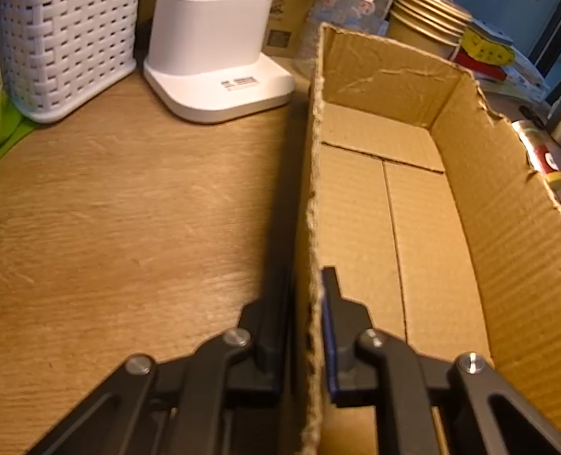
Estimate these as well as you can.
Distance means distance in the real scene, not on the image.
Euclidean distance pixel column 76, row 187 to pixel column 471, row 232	23.2 cm
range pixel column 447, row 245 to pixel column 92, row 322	19.1 cm
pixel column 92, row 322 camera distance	11.0 cm
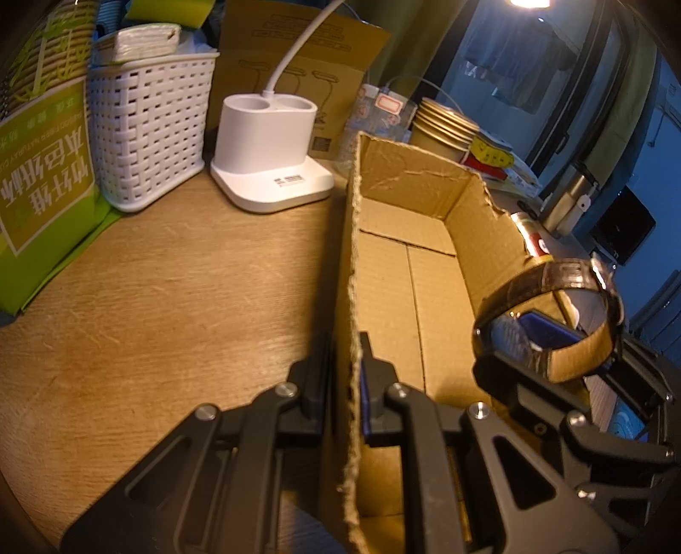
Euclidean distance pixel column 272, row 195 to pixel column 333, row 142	13.1 cm
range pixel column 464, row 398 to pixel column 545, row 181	139.4 cm
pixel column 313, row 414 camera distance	7.3 cm
